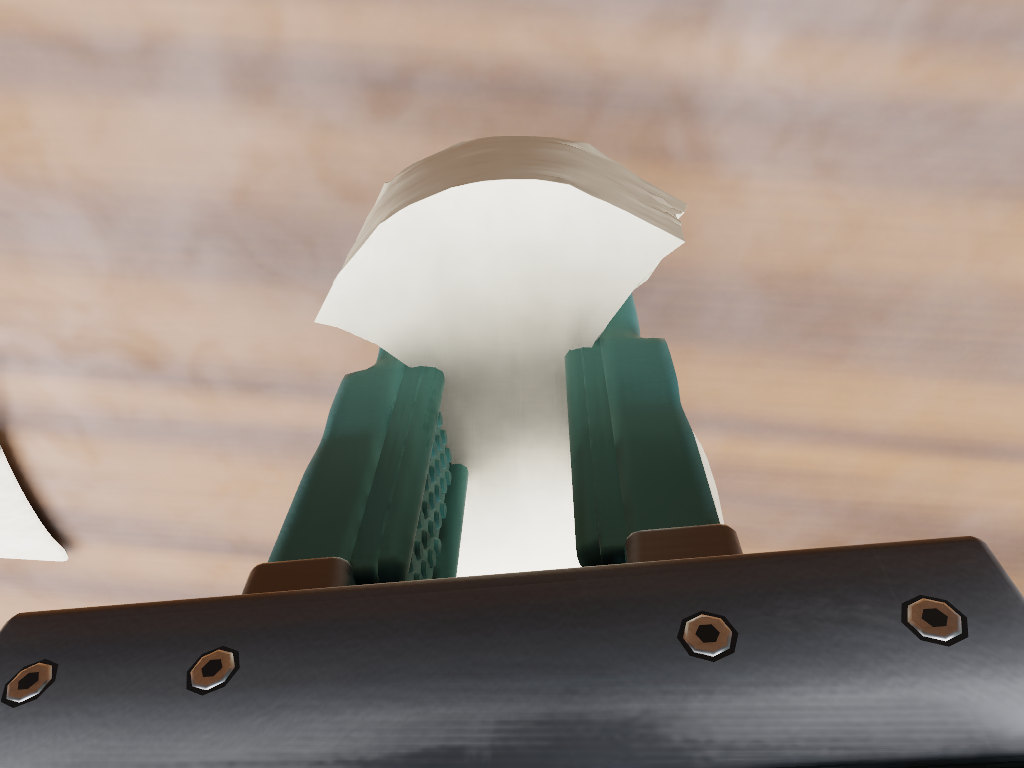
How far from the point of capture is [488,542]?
0.15 meters

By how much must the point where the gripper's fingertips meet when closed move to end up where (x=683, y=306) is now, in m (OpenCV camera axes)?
(0.061, -0.019, 0.108)

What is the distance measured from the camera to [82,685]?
65 millimetres

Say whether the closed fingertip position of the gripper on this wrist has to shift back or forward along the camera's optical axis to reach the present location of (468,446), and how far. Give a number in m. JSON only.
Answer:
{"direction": "back", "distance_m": 0.020}

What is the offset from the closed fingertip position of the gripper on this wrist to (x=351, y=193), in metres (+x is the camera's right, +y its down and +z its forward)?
(-0.055, -0.054, 0.088)

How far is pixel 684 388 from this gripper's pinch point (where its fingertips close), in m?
0.14

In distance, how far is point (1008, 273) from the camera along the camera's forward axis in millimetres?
249

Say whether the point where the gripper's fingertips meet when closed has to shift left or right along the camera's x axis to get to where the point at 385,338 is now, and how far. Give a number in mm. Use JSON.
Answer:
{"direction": "left", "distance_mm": 22}

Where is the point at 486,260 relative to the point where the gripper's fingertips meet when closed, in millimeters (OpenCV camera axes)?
(-5, -10, -37)

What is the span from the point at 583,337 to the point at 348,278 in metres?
0.04

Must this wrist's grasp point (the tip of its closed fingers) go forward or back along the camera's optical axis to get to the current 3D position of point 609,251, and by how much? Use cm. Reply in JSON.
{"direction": "back", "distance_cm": 4.2}

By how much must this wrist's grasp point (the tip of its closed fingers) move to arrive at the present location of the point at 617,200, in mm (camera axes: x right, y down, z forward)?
(15, -19, -42)

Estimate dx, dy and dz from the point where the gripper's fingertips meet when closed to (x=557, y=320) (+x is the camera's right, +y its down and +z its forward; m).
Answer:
(0.006, -0.001, -0.034)

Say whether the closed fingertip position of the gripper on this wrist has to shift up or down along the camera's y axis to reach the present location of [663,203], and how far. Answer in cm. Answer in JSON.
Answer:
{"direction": "up", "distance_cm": 2.2}

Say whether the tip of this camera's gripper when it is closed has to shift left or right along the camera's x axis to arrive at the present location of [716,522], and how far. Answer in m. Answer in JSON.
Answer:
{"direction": "right", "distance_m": 0.022}

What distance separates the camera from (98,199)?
0.809ft

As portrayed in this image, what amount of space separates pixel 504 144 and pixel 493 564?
86mm

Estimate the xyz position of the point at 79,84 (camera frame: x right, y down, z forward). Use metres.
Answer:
(-0.135, -0.094, 0.225)

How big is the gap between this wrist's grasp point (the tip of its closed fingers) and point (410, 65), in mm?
113

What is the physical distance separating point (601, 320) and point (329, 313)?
0.04 meters
